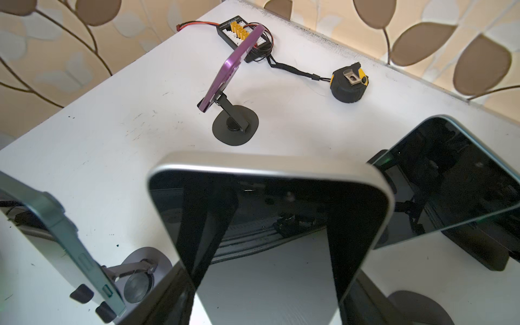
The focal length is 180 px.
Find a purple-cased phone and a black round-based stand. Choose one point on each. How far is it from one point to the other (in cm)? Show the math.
Purple-cased phone: pixel (231, 63), depth ≈ 17.6 cm
Black round-based stand: pixel (235, 124), depth ≈ 33.3 cm
Gap across the image ≈ 3.7 cm
Depth gap = 33.3 - 17.6 = 15.7 cm
Total distance = √(gap across the image² + depth gap²) = √(3.7² + 15.7²) = 16.1 cm
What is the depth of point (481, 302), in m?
0.214
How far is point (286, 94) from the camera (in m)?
0.366
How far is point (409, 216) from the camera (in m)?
0.169
